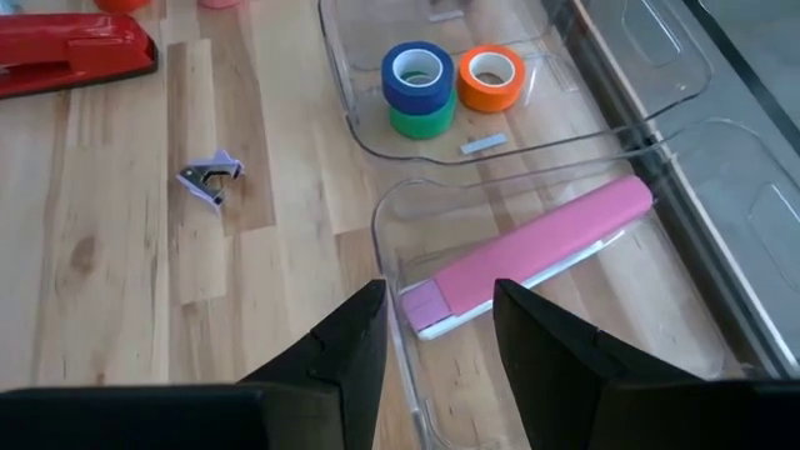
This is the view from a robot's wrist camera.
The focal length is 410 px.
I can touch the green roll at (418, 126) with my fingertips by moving 0.001 metres to the left, 0.011 metres up and 0.272 metres forward.
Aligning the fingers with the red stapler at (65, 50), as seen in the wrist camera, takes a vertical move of 0.076 metres up.
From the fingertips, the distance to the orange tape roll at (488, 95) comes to 0.297 metres.
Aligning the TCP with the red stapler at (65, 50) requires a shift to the left.
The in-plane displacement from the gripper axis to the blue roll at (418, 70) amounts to 0.001 metres to the left and 0.058 metres up.
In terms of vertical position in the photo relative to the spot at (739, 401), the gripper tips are further up.
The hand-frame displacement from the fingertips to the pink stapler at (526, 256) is 0.064 metres to the right, 0.052 metres down and 0.136 metres forward.
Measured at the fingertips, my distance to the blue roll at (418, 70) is 0.293 metres.
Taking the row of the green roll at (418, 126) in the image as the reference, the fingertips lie below it.
